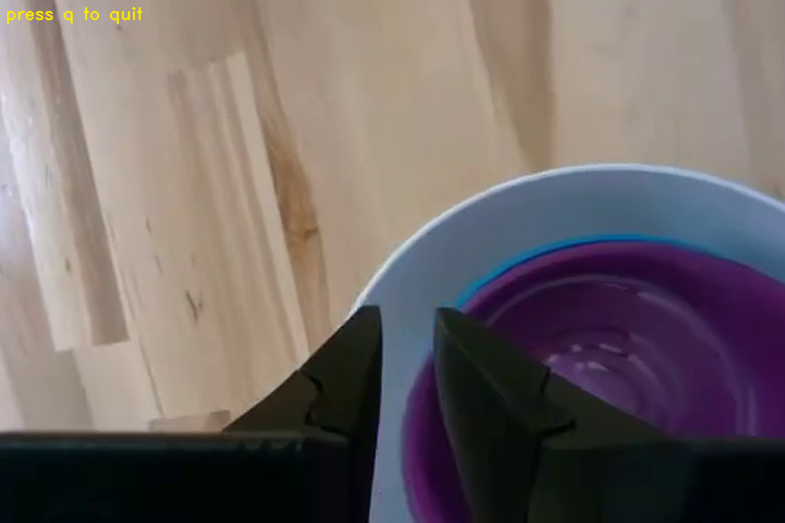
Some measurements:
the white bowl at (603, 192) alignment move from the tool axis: 5.9 centimetres to the right and 2.3 centimetres up
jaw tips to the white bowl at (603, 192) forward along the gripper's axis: 4.1 centimetres
